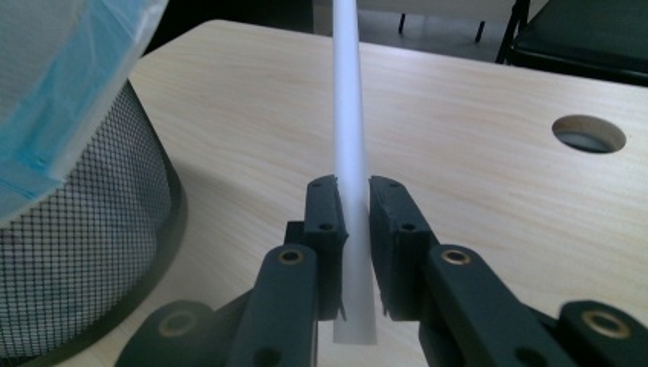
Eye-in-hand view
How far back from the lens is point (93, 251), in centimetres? 18.6cm
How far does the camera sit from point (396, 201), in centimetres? 9.0cm
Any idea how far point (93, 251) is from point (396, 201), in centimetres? 18.1cm
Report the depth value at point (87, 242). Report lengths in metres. 0.182m
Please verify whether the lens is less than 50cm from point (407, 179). Yep
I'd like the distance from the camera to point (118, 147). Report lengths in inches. 7.7in
